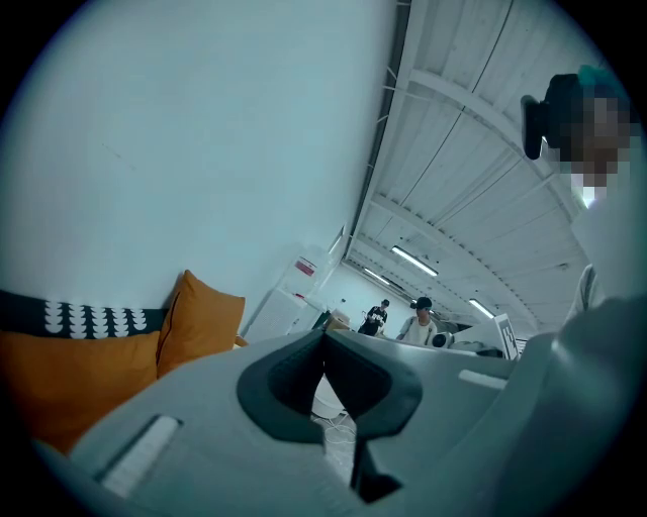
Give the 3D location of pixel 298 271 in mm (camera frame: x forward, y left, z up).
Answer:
(1412, 219, -155)

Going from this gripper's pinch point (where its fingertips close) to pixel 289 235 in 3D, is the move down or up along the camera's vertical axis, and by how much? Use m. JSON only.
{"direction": "up", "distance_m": 0.202}

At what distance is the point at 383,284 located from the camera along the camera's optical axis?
4.74 m

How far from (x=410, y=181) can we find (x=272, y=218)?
2265mm

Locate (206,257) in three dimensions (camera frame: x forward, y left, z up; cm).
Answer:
(54.7, 47.8, -1.4)

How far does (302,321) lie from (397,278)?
3.70m

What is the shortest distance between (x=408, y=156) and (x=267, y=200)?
2082 mm

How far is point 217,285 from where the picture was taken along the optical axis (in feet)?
2.24

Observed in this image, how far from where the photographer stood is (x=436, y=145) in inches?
53.40

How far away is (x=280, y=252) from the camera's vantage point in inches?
46.27

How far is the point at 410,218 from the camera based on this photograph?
2.57 meters

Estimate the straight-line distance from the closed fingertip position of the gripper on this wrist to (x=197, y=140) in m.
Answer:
0.53

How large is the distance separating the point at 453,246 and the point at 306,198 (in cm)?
292.0

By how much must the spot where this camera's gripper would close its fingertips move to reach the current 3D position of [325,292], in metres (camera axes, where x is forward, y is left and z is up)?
(4.654, -0.085, -1.150)

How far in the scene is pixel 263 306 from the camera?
1.30 metres

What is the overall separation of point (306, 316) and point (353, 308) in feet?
9.10

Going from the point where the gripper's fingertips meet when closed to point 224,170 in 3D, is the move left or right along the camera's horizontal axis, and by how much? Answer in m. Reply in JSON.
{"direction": "left", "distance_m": 0.333}

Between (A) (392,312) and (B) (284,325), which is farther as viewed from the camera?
(A) (392,312)

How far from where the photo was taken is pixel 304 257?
1.44 meters

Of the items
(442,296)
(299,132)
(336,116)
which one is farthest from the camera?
(442,296)

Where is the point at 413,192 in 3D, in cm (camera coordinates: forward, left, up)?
(218.9, -150.9, 102.7)

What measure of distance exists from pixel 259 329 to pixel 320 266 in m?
0.81

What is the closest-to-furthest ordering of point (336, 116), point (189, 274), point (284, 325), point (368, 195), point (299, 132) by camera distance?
point (189, 274)
point (299, 132)
point (336, 116)
point (284, 325)
point (368, 195)

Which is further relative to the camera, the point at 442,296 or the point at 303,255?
the point at 442,296

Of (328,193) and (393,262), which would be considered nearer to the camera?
(328,193)

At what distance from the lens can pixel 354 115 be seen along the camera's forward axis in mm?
959

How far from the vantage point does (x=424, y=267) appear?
3023 mm
